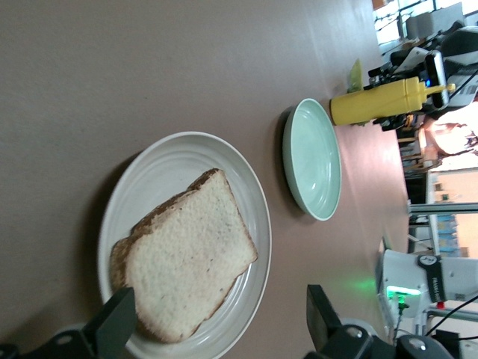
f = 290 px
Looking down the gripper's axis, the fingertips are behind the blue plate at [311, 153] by 36.2 cm.
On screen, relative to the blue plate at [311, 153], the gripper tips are lower.
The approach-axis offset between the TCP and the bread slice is 8.1 cm.
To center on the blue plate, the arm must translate right.
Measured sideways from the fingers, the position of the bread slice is 3.9 cm left.
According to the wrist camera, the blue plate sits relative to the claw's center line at 8.3 cm up.
